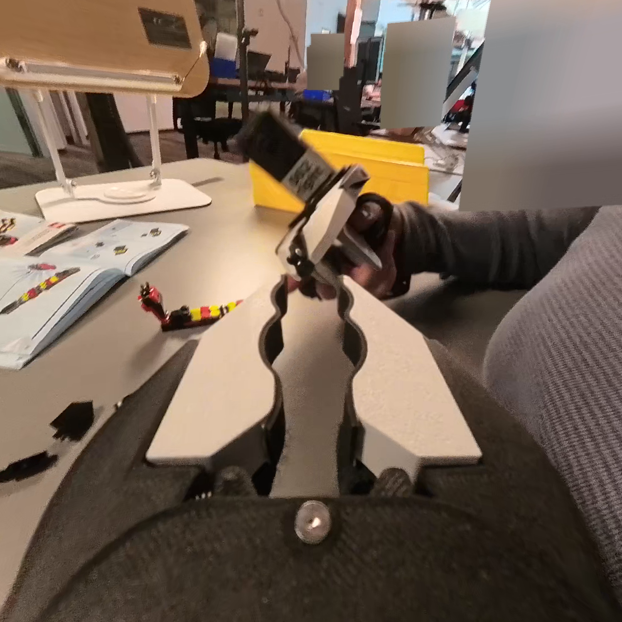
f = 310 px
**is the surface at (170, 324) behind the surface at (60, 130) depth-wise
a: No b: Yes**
a

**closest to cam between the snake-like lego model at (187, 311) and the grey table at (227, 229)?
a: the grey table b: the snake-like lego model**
b

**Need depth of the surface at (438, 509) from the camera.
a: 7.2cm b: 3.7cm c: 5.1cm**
c

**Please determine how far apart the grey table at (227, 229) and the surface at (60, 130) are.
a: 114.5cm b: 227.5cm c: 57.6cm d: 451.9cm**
d

